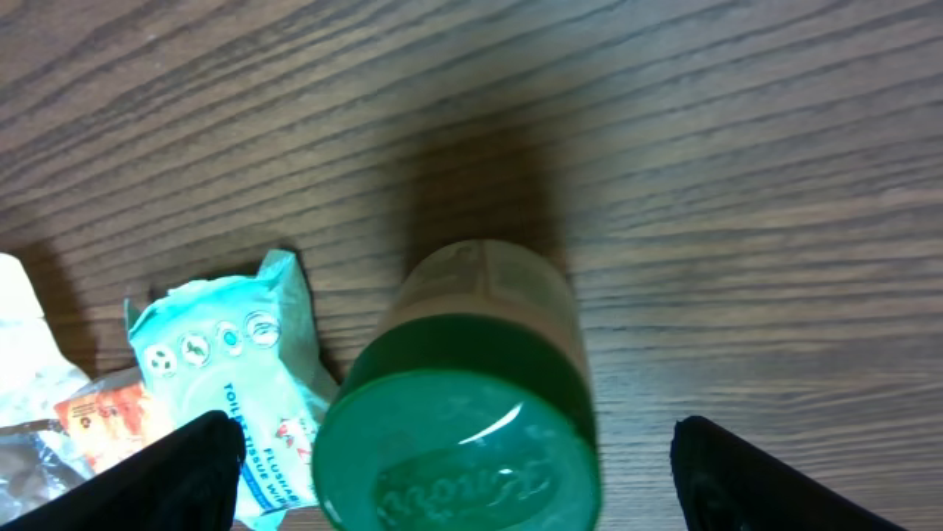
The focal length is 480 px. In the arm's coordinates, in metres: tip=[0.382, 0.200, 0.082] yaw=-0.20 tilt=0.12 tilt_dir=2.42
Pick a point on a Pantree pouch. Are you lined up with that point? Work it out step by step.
Pantree pouch: at (224, 344)
Going straight down, the gripper lands at: (466, 438)
Offset right in the picture ~ -0.096 m
Offset up in the picture ~ -0.025 m (measured in the arm's xy plane; from this camera angle, the point appears above the landing spot)
Picture right, in the arm's axes = (cos(yaw), sin(yaw)) = (cos(-0.20), sin(-0.20)) = (0.980, -0.199)
Picture up, in the arm's axes = (-sin(yaw), cos(yaw)) = (0.199, 0.980)
Move = offset right * picture right + offset up * picture up = -0.096 * (0.980, -0.199) + (-0.025) * (0.199, 0.980) = (-0.099, -0.005) m
Target = tip + move = (0.382, 0.200) + (-0.099, -0.005) = (0.283, 0.195) m
Distance to move = sqrt((-0.099)**2 + (-0.005)**2) = 0.099 m
Lined up (within 0.02 m)? 0.099 >= 0.02, so no
